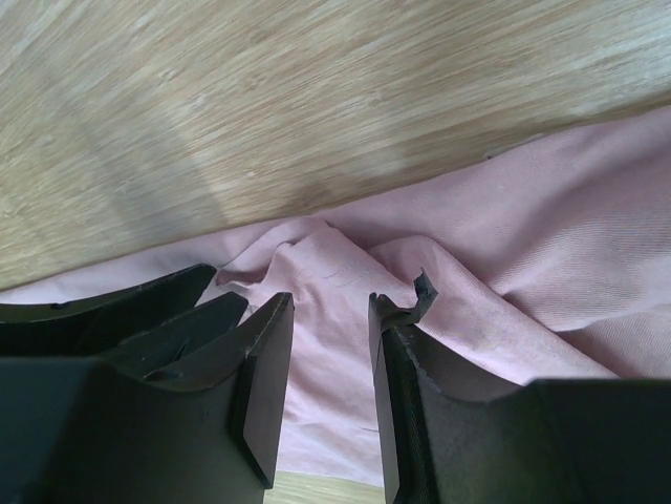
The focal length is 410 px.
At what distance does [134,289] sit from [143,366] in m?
0.05

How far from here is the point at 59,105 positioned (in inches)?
9.35

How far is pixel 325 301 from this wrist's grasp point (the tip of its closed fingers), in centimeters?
6.7

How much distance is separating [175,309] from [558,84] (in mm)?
218

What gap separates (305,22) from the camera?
156 mm

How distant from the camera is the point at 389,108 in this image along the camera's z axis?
0.524 feet

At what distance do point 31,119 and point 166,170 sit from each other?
0.10 metres

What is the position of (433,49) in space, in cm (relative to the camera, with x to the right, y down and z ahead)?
(3.4, -7.0, 14.3)

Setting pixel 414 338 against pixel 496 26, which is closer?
pixel 414 338

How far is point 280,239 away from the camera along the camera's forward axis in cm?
20.5

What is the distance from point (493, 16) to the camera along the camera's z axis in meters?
0.13

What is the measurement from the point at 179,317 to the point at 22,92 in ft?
0.57

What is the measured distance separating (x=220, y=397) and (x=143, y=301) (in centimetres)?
18.8

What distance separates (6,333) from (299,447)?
0.733ft

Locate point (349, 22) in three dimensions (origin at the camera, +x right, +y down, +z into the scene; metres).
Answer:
(0.005, -0.084, 0.149)

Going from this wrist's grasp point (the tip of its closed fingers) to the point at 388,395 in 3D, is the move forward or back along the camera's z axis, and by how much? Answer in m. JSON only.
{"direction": "back", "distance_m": 0.052}

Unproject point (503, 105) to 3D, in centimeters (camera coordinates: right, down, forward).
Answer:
(5.8, -5.1, 14.2)

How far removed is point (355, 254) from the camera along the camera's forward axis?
0.18 meters

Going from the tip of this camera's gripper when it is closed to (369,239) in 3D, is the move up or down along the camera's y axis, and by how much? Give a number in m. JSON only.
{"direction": "up", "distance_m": 0.023}

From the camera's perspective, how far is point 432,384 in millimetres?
67

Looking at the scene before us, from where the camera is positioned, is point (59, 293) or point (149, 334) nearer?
point (149, 334)

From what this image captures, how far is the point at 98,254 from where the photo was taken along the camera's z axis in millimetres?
307

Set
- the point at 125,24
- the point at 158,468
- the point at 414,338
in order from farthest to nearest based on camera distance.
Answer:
the point at 125,24
the point at 414,338
the point at 158,468

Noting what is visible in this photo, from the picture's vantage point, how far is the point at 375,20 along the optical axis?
0.14 meters

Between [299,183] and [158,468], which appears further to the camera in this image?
[299,183]

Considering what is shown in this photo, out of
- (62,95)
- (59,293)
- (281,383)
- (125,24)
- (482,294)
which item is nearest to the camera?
(281,383)

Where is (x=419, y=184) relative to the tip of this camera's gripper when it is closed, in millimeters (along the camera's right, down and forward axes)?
(35, -45, 13)
